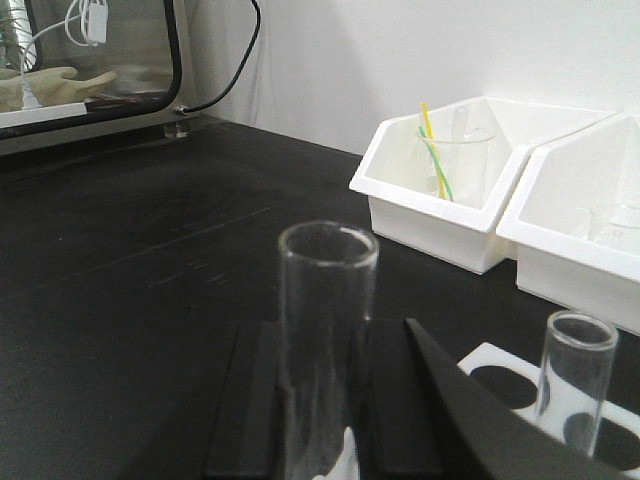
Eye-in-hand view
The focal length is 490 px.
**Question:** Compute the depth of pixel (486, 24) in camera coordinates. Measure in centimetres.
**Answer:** The camera is 58.7 centimetres from pixel (486, 24).

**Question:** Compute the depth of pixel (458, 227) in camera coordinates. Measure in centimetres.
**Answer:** The camera is 43.5 centimetres from pixel (458, 227).

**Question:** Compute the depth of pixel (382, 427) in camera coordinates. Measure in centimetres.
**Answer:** The camera is 7.8 centimetres from pixel (382, 427).

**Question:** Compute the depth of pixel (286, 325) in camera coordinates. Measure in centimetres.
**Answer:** The camera is 9.8 centimetres from pixel (286, 325).

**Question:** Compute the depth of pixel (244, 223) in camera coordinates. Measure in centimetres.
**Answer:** The camera is 56.4 centimetres from pixel (244, 223).

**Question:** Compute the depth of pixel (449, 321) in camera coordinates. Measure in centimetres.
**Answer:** The camera is 38.0 centimetres from pixel (449, 321).

